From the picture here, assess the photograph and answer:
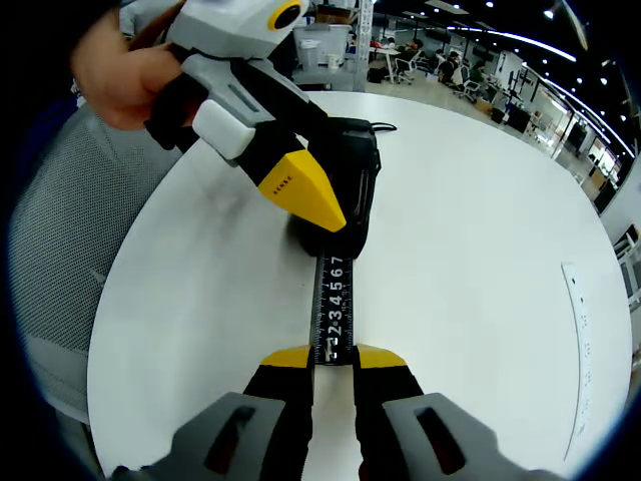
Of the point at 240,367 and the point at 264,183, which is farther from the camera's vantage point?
the point at 240,367

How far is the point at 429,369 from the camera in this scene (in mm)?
117

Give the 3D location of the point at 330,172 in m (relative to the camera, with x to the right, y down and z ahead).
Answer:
(0.000, -0.042, 0.118)

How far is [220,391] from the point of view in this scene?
105mm

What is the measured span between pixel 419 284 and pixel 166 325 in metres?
0.206

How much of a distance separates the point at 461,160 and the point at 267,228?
28.5 cm

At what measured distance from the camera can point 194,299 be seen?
141 millimetres

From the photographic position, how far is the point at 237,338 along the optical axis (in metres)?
0.128

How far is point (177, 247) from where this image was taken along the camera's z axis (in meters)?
0.168

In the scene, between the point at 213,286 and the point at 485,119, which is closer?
the point at 213,286

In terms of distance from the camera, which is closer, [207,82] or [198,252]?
[207,82]

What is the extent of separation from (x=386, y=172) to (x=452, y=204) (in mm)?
82

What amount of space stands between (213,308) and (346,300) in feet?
0.326

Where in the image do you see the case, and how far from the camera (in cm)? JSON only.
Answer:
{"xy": [346, 180], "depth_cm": 11.8}

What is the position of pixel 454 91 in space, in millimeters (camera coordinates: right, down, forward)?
(2944, -3627, 3372)

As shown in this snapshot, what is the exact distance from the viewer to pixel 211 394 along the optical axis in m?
0.103

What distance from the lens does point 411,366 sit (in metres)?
0.119

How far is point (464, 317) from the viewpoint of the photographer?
5.34 inches
